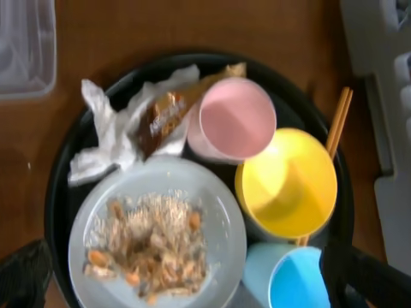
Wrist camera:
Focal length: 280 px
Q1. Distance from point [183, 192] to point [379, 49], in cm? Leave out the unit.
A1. 32.7

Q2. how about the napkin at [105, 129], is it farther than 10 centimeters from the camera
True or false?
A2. True

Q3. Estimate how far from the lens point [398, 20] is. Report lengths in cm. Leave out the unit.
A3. 36.6

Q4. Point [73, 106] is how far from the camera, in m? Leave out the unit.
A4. 0.291

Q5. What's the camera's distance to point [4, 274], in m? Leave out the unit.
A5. 0.068

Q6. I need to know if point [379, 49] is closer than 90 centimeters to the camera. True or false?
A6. True

